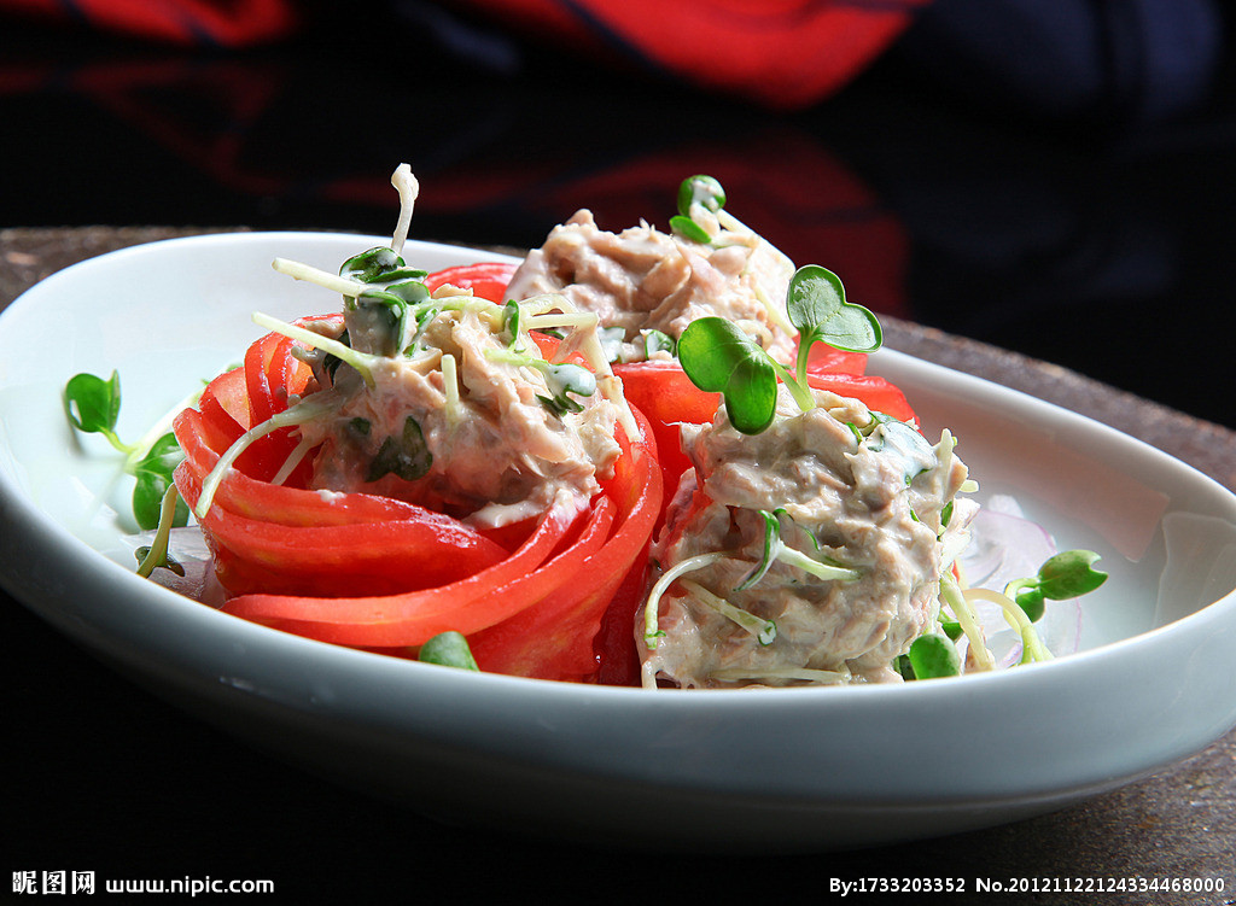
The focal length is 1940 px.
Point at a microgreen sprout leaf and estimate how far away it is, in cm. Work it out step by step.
Pixel: (791, 555)
Endpoints: (764, 545), (856, 579)
Size in pixels = √((856 − 764)² + (579 − 545)²) = 98 px
True size ≈ 1.2 cm
Distance from the camera = focal length × true size / size in pixels = 1940 × 1.2 / 98 = 23.8 cm
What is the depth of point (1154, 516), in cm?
31.0
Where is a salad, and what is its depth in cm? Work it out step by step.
Pixel: (583, 468)
Endpoints: (71, 416), (1095, 557)
Size in pixels = √((1095 − 71)² + (557 − 416)²) = 1034 px
True size ≈ 13.2 cm
Distance from the camera = focal length × true size / size in pixels = 1940 × 13.2 / 1034 = 24.8 cm
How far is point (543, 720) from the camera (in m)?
0.21
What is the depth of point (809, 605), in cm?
24.3
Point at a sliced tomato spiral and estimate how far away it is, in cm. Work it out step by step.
Pixel: (408, 545)
Endpoints: (178, 483), (641, 583)
Size in pixels = √((641 − 178)² + (583 − 483)²) = 474 px
True size ≈ 5.9 cm
Distance from the camera = focal length × true size / size in pixels = 1940 × 5.9 / 474 = 24.1 cm
